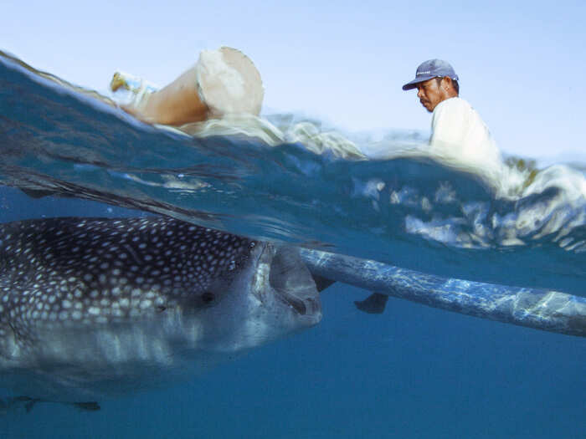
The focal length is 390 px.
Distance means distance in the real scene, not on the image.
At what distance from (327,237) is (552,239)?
12.8 ft

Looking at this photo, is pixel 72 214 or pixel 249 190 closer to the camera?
pixel 249 190

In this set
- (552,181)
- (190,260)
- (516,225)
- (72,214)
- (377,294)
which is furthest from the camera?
(72,214)

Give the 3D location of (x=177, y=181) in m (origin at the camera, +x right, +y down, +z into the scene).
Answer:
(-1.72, -0.56, 5.74)

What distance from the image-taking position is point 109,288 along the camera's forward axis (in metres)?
3.45

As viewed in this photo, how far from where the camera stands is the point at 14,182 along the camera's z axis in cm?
801

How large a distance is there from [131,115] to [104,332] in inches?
82.8

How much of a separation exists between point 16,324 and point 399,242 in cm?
640

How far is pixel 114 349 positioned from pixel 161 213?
4.56 m

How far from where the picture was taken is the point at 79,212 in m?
14.4

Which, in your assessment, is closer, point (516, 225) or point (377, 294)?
point (516, 225)

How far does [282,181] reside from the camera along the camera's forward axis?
5.45 m

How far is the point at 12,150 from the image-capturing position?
547 centimetres

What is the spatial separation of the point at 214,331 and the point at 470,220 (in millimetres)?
4382

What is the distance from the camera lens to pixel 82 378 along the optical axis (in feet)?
12.3

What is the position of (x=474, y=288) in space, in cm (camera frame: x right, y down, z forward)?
(327, 124, 696)

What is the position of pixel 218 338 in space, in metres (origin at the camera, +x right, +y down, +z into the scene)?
(-0.70, 1.12, 3.63)

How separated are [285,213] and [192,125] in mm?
3184

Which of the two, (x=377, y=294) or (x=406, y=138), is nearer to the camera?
(x=406, y=138)

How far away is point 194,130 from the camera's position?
13.0 feet

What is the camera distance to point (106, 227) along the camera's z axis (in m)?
4.27

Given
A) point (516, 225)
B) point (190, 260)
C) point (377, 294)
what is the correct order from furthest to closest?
point (377, 294), point (516, 225), point (190, 260)

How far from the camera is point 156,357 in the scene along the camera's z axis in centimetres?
368
